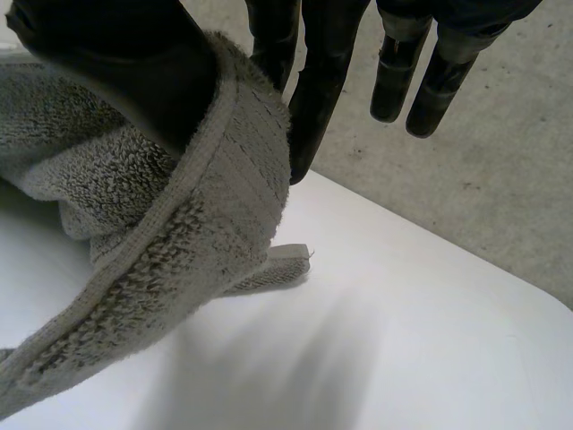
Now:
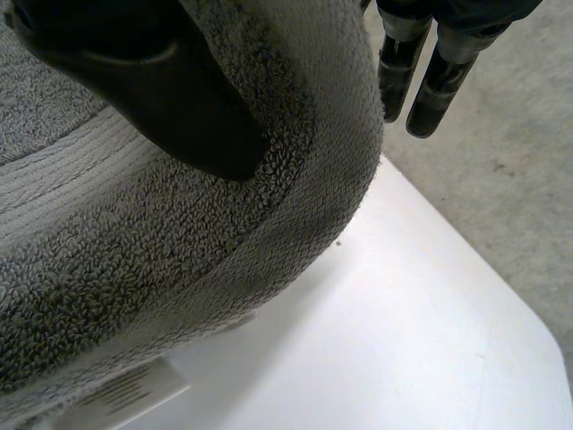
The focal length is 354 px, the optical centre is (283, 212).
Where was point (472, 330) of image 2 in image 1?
[498, 319]
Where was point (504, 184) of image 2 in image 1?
[476, 196]
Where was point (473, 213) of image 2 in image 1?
[461, 226]
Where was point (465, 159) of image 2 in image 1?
[438, 186]
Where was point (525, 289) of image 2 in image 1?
[526, 273]
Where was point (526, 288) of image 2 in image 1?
[527, 271]
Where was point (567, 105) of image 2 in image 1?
[495, 128]
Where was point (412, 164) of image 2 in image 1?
[399, 203]
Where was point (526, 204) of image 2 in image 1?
[499, 206]
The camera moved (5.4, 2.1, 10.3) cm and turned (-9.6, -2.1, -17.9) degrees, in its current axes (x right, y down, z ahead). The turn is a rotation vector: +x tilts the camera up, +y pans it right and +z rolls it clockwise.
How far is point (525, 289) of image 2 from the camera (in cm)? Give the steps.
In image 1: (526, 273)
Lens distortion: small
With the camera's turn undone = (526, 273) rotated by (9.6, 2.1, 17.9) degrees = (516, 288)
Disparity in x = 516 - 525 = -9 px, too small to triangulate
Depth ≈ 51.9 cm
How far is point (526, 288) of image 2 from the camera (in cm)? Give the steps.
In image 1: (527, 271)
Lens distortion: small
With the camera's turn undone = (527, 271) rotated by (9.6, 2.1, 17.9) degrees = (517, 286)
Disparity in x = 517 - 526 = -9 px, too small to triangulate
Depth ≈ 51.7 cm
